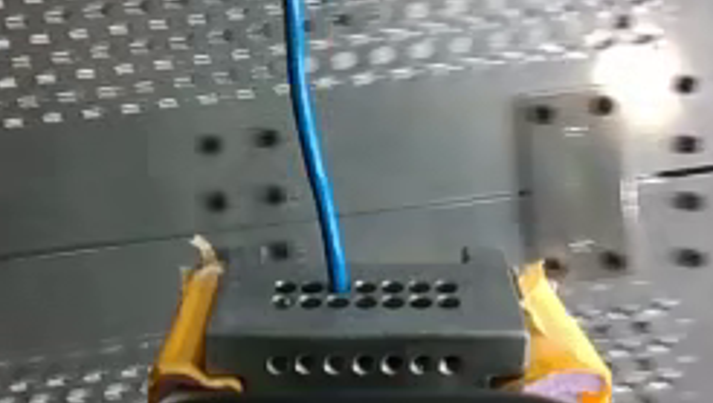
Checking: how far is the point at (439, 155) from my camera right now? Answer: 44.8 cm
Taking depth into account, what's the distance between the point at (439, 155) and the point at (314, 227)? Answer: 7.5 cm
How far is the point at (621, 387) from where the picture was taken? Answer: 47.1 cm
Please determine how far apart the point at (621, 387) and the point at (21, 15) are. Answer: 36.6 cm
Distance between the point at (636, 108) and the point at (126, 73) please Answer: 26.0 cm
what is distance of the point at (126, 73) to the camera Answer: 44.2 cm
Tell me the distance from the viewpoint to the point at (636, 108). Answer: 44.4 cm
